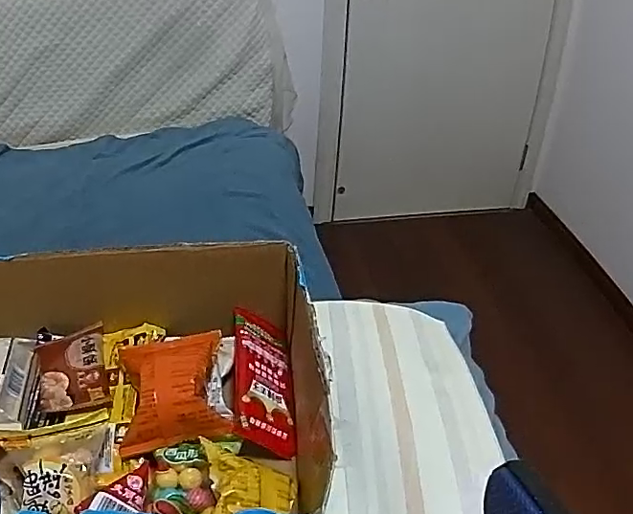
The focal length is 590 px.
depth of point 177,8 1392 mm
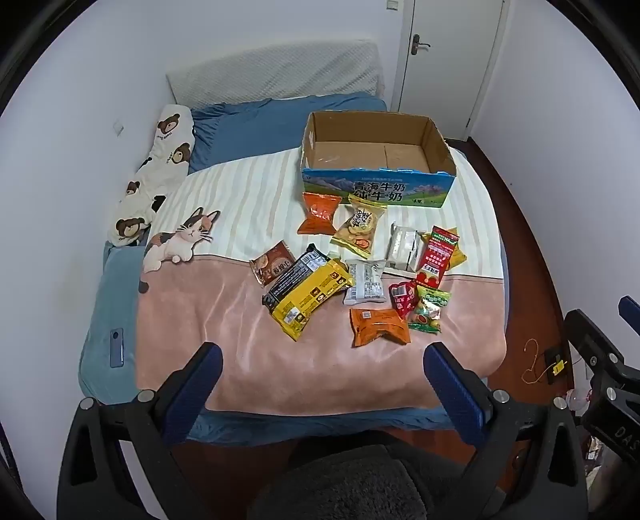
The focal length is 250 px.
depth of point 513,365 1045 mm
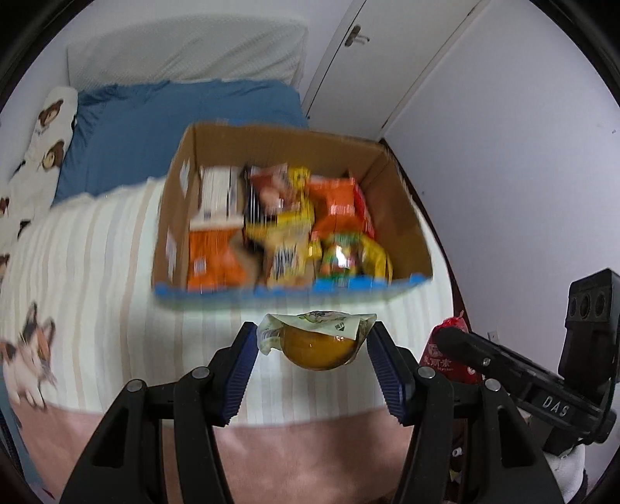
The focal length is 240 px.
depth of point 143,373 199 mm
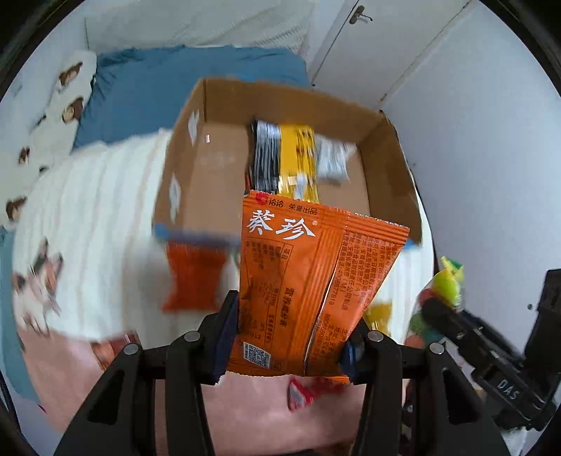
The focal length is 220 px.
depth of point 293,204 79 mm
